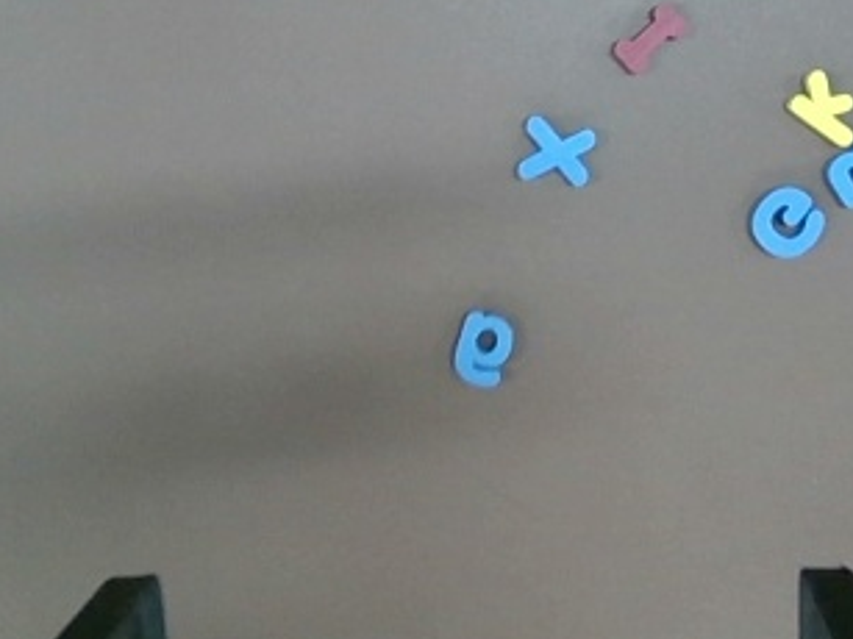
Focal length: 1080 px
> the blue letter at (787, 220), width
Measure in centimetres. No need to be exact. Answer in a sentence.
The blue letter at (787, 220) is roughly 3 cm across.
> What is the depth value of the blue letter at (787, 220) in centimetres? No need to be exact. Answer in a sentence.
The picture puts the blue letter at (787, 220) at a depth of 49 cm.
